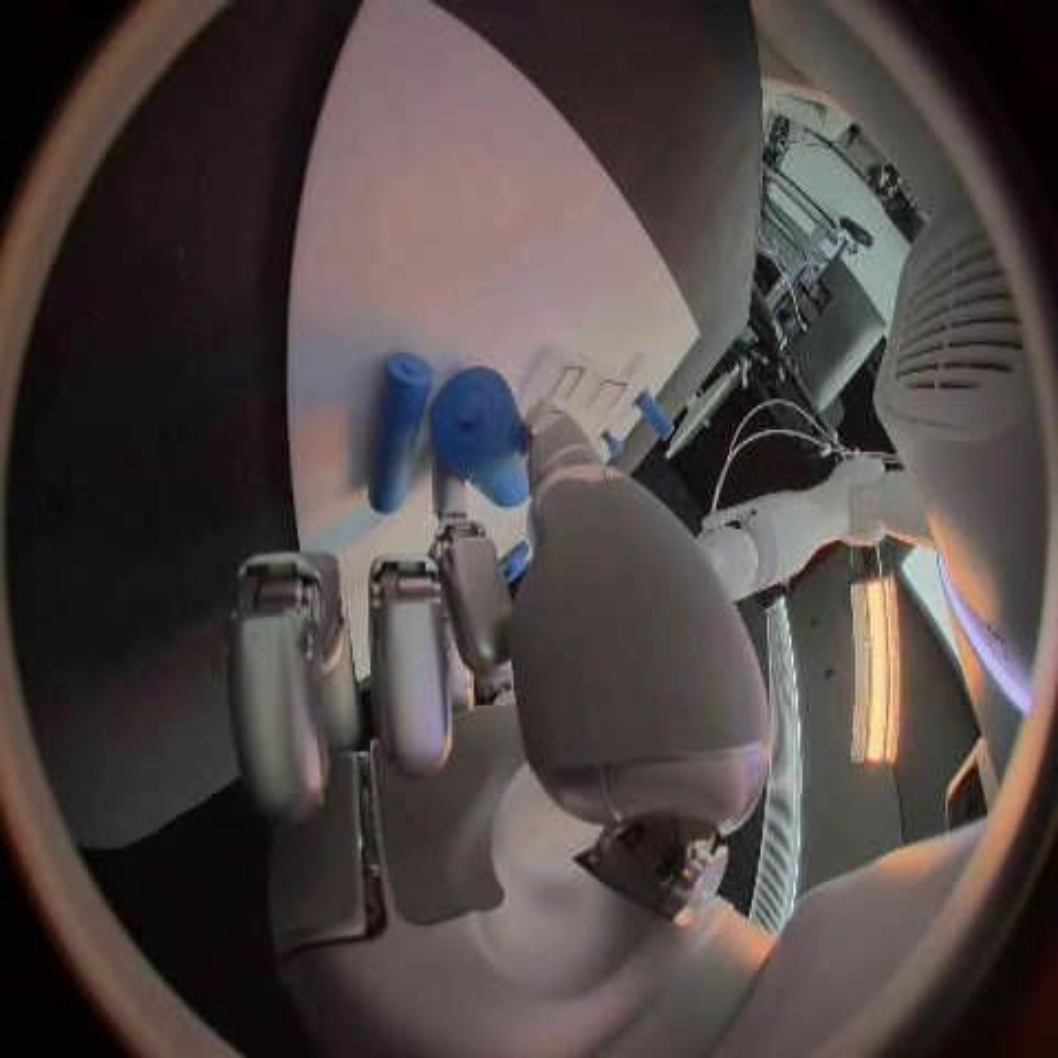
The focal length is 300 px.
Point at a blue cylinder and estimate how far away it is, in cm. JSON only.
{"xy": [404, 426], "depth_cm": 8.3}
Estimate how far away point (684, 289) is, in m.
0.187
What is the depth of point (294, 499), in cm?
8.7
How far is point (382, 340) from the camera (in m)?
0.075
